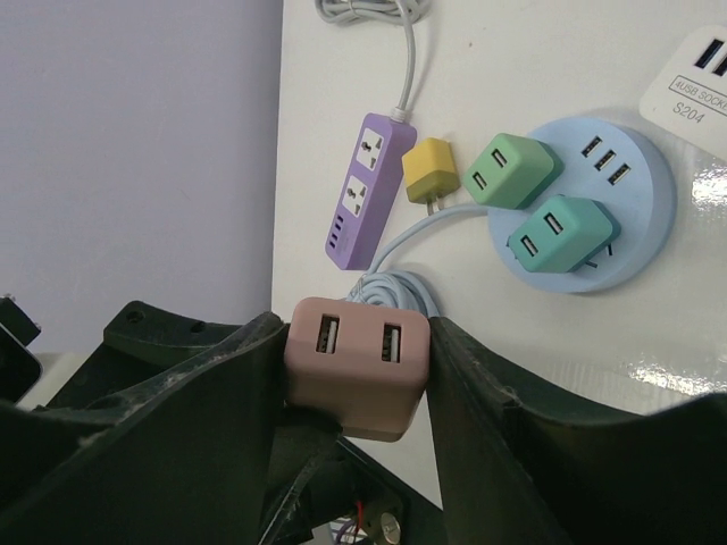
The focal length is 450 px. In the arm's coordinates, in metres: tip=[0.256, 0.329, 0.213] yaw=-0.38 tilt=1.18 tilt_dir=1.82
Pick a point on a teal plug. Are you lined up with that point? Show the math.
Teal plug: at (569, 229)
Going straight down, the gripper lands at: (632, 296)
Gap right in the picture ≈ 0.003 m
Gap up in the picture ≈ 0.037 m
Picture right, in the arm's axes = (cos(yaw), sin(yaw)) = (cos(-0.38), sin(-0.38)) = (0.929, -0.371)
Picture up, in the arm's axes = (-sin(yaw), cos(yaw)) = (0.371, 0.929)
Move = gap right × picture right + gap up × picture up = 0.003 × (0.929, -0.371) + 0.037 × (0.371, 0.929) = (0.017, 0.033) m
Goal = tip + move = (0.256, 0.329) + (0.017, 0.033) = (0.273, 0.362) m
Distance to move = √(0.017² + 0.033²) = 0.037 m
Lined up (within 0.02 m)? 0.037 ≥ 0.02, so no
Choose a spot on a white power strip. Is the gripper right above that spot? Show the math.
White power strip: at (685, 101)
Going straight down, the gripper lands at: (632, 296)
Gap right in the picture ≈ 0.037 m
Gap up in the picture ≈ 0.100 m
Picture right, in the arm's axes = (cos(yaw), sin(yaw)) = (cos(-0.38), sin(-0.38)) = (0.929, -0.371)
Picture up, in the arm's axes = (-sin(yaw), cos(yaw)) = (0.371, 0.929)
Move = gap right × picture right + gap up × picture up = 0.037 × (0.929, -0.371) + 0.100 × (0.371, 0.929) = (0.071, 0.079) m
Goal = tip + move = (0.256, 0.329) + (0.071, 0.079) = (0.327, 0.408) m
Distance to move = √(0.071² + 0.079²) = 0.106 m
Lined up (within 0.02 m)? 0.106 ≥ 0.02, so no
